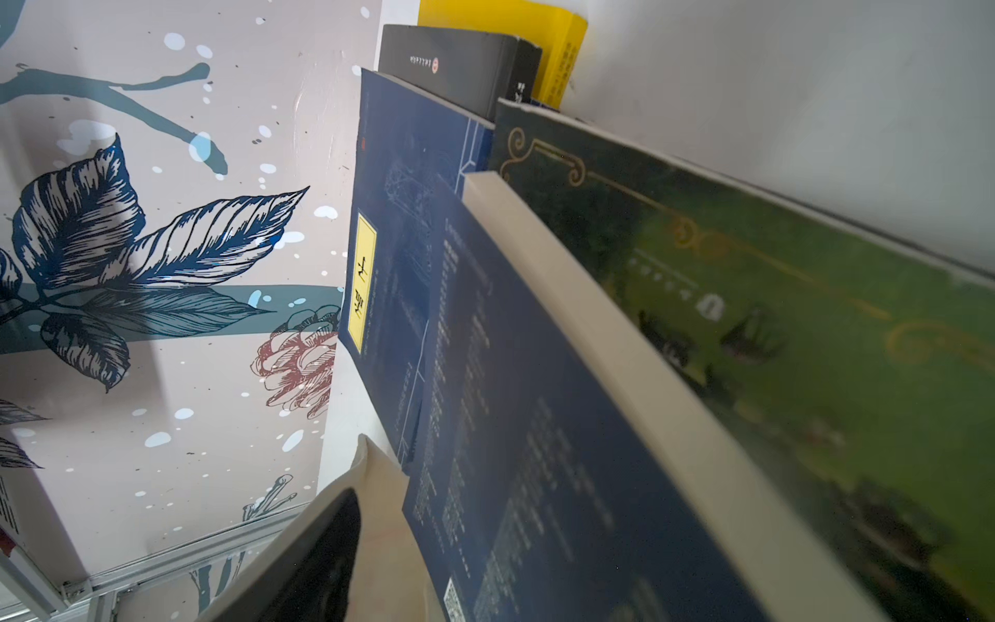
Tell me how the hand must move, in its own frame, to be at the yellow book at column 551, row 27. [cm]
2.2 to the right, 12.0 up and 11.4 forward
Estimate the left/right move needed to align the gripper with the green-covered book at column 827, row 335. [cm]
6.0 to the right
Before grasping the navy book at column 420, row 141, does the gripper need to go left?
yes
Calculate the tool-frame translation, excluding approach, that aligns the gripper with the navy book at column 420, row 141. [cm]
3.7 to the left and 8.0 up
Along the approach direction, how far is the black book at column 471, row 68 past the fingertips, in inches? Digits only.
4.4
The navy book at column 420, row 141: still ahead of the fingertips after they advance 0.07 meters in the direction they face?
yes
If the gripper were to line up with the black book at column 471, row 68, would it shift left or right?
left
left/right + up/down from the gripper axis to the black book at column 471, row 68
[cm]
1.1 to the left and 10.6 up
